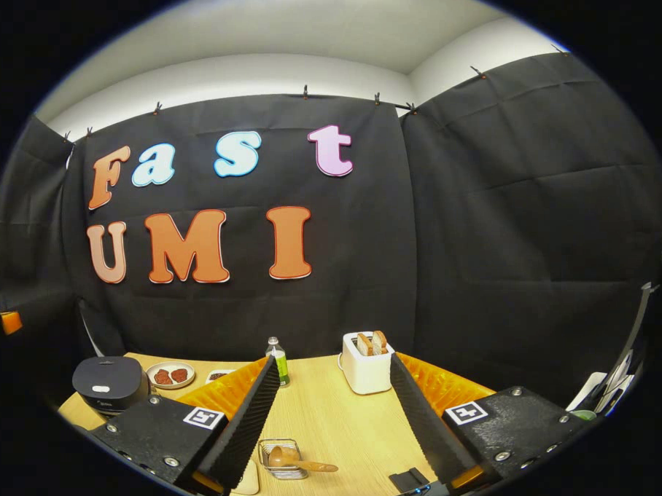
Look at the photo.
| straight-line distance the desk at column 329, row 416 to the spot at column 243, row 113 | 51.0 inches |
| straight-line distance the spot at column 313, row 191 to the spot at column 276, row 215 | 7.2 inches |
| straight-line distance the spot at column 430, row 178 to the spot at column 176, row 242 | 42.9 inches |
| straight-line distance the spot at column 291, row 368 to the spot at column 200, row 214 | 29.6 inches |
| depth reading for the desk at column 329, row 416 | 18.1 inches |
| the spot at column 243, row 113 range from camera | 32.2 inches |
